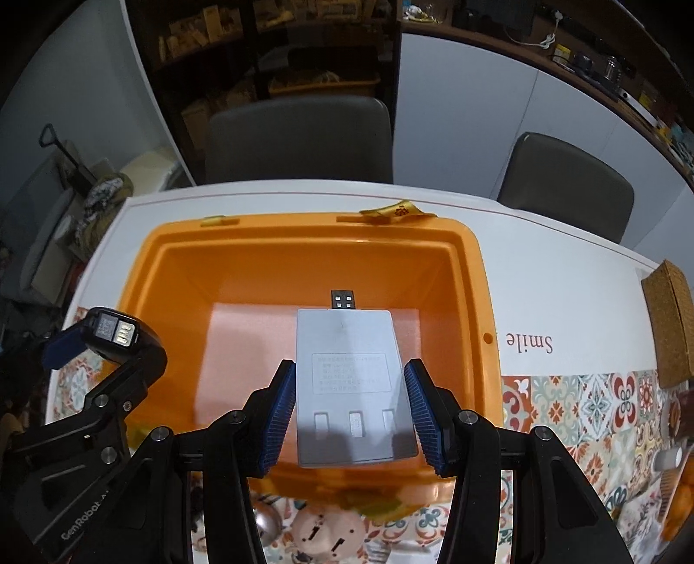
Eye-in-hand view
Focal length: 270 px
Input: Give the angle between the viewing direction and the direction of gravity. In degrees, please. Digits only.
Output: 30
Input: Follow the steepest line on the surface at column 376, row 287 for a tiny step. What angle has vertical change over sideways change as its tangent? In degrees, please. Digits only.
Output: 88
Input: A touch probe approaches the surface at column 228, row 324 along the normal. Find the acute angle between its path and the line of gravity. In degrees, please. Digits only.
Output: 1
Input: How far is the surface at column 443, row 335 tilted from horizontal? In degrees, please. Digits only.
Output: 90
